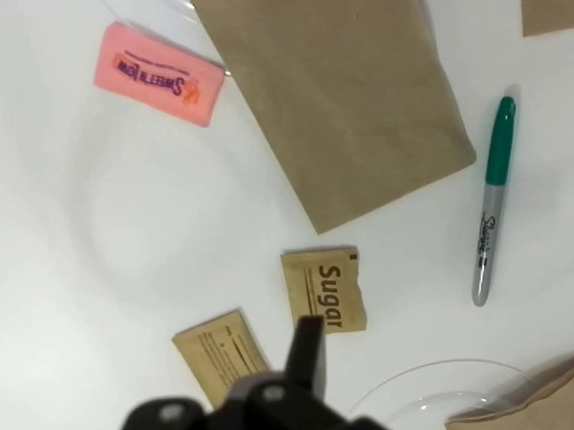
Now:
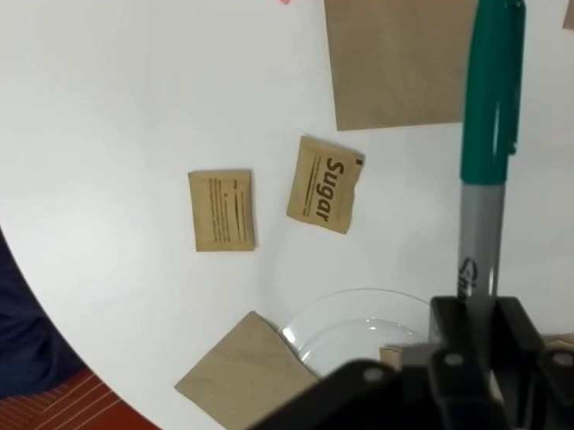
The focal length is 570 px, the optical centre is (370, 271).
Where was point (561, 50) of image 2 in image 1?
[531, 57]
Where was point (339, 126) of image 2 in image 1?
[318, 229]
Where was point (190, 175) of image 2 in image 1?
[175, 339]
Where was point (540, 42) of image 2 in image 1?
[504, 61]
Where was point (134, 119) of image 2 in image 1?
[88, 308]
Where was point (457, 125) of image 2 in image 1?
[449, 178]
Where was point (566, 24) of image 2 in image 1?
[526, 31]
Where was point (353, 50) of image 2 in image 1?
[302, 148]
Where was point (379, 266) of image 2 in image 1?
[412, 346]
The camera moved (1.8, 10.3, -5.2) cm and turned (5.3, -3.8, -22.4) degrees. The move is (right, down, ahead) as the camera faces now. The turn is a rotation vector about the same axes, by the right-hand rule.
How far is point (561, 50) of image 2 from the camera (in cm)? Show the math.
In image 1: (531, 57)
Lens distortion: small
Without the rotation = (531, 57) rotated by (-5.3, 3.8, 22.4) degrees = (627, 193)
Parallax in y = 193 - 50 = 143 px
Pixels from centre = 193 - 271 = -78 px
Depth = (focal length · move down - pixels from centre · move ahead) / parallax = (570 · 10.3 - (-78) · (-5.2)) / 143 = (5871 - 405.6) / 143 = 5465.4 / 143 = 38.2 cm
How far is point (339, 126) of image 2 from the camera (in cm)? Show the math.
In image 1: (318, 229)
Lens distortion: small
Without the rotation = (318, 229) rotated by (-5.3, 3.8, 22.4) degrees = (365, 271)
Parallax in y = 271 - 126 = 145 px
Pixels from centre = 271 - 271 = 0 px
Depth = (focal length · move down - pixels from centre · move ahead) / parallax = (570 · 10.3 - 0 · (-5.2)) / 145 = (5871 - 0) / 145 = 5871 / 145 = 40.5 cm
